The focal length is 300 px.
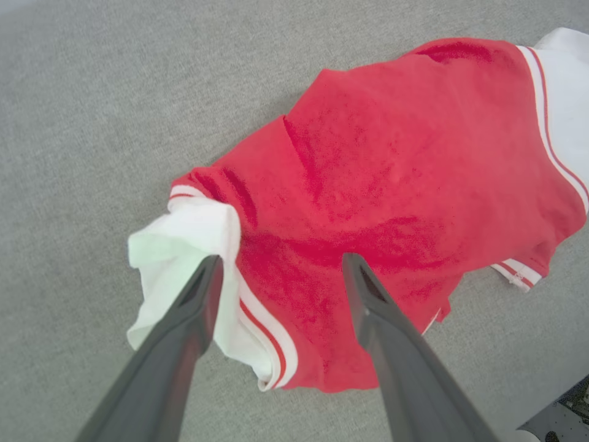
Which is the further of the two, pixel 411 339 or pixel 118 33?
pixel 118 33

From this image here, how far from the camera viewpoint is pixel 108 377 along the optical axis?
7.43 inches

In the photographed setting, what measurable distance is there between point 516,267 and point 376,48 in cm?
19.9

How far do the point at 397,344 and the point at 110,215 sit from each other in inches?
7.89

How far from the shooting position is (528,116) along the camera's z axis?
21.9cm

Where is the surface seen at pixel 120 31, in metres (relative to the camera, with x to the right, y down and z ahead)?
(-0.137, -0.149, 0.224)

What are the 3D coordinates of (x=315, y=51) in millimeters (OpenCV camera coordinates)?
(16, -134, 232)

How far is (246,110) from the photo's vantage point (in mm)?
218

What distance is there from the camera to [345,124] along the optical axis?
0.164m

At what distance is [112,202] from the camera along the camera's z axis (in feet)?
0.659

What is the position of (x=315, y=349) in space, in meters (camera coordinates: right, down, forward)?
(0.012, 0.076, 0.180)

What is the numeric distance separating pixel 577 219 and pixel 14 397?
41.3 cm

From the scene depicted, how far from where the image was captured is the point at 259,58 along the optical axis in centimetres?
22.6

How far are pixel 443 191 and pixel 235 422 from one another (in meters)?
0.195

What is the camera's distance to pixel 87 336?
0.190 m

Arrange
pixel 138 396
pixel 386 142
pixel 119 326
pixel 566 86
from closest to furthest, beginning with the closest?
pixel 138 396 → pixel 386 142 → pixel 119 326 → pixel 566 86

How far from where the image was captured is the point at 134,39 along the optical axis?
22.3 cm

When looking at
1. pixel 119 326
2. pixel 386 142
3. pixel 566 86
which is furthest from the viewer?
pixel 566 86

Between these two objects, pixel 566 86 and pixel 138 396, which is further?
pixel 566 86

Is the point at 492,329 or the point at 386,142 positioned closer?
the point at 386,142

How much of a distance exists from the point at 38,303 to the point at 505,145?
0.330m

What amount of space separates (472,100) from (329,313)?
0.172 metres

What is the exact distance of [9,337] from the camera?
0.605ft
